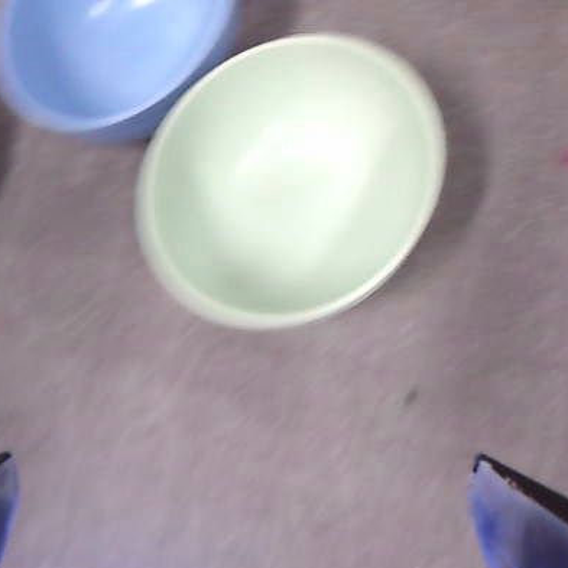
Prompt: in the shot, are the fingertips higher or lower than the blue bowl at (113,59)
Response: lower

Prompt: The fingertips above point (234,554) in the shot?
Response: yes

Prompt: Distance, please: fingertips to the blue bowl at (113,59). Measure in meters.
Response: 0.340 m

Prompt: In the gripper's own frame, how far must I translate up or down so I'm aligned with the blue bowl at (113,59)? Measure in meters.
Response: 0.090 m up

